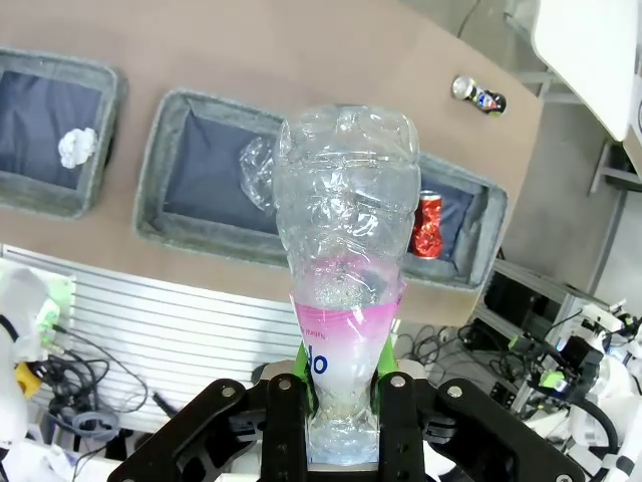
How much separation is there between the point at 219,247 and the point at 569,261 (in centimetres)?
278.9

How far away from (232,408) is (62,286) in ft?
2.490

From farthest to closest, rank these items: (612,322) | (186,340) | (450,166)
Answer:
1. (612,322)
2. (186,340)
3. (450,166)

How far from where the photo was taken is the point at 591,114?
2083 millimetres

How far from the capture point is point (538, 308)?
166.2cm

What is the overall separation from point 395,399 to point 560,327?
5.530 feet

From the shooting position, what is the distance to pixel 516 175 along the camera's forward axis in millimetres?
768

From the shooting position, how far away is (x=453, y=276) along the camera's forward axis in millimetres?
751

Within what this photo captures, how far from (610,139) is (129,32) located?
127.25 inches

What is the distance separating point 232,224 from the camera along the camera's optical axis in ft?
1.926

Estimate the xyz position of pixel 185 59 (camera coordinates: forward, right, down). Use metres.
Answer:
(0.481, -0.215, -0.287)

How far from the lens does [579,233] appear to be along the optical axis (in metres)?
2.363

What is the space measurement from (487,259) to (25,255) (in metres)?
0.980

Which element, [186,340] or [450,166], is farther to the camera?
[186,340]

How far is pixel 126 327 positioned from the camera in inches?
28.17

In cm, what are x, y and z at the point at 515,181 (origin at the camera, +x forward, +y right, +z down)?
(77.2, 45.0, -15.4)

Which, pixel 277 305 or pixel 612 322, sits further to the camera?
pixel 612 322

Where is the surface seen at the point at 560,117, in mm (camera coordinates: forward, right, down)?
(1975, 1577, -860)

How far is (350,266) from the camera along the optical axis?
0.351ft

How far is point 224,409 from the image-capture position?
0.095 m

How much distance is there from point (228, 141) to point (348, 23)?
11.38 inches

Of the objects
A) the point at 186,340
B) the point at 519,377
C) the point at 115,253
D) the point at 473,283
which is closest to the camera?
the point at 115,253

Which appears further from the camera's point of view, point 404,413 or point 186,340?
point 186,340
